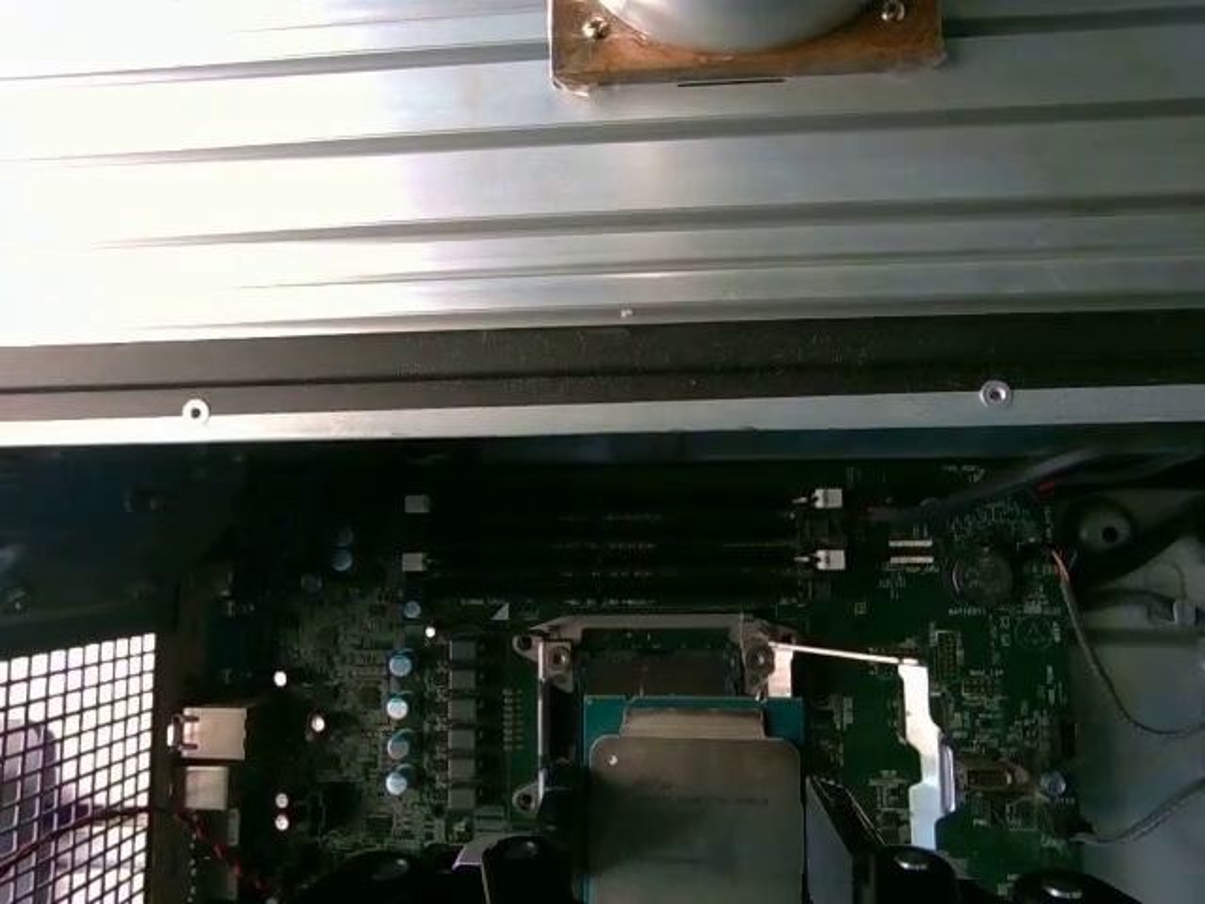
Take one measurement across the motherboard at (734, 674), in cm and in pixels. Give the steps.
Real size ≈ 30.3 cm
Endpoints: (212, 669), (1066, 678)
Apparent size = √((1066 - 212)² + (678 - 669)²) = 854 px
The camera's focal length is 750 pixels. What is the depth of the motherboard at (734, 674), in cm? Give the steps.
Distance = focal length · real size / apparent size = 750 · 30.3 / 854 = 26.6 cm
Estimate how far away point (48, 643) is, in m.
0.20
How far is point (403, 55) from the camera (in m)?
0.32
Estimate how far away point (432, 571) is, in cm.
27.3
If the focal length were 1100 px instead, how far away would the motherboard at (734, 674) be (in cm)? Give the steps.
Distance = focal length · real size / apparent size = 1100 · 30.3 / 854 = 39.0 cm
